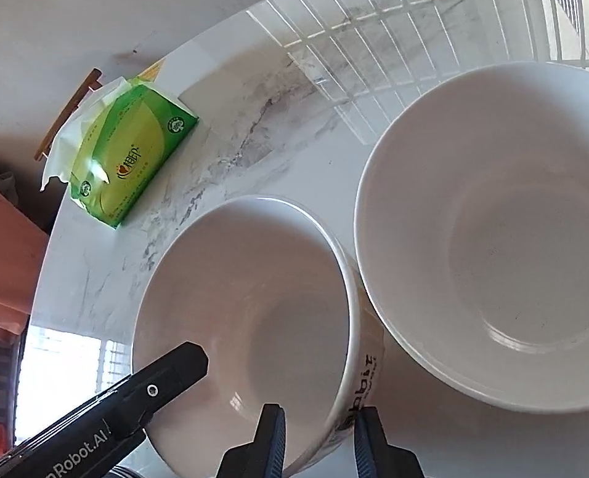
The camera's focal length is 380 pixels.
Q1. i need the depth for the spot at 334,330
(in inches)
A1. 6 in.

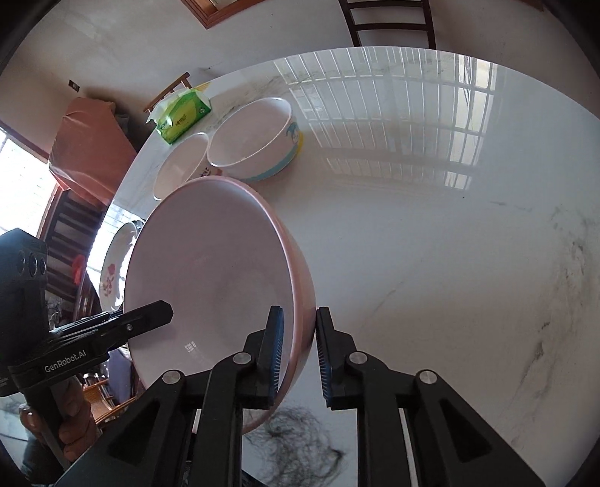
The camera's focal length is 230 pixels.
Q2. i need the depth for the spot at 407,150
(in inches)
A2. 8 in.

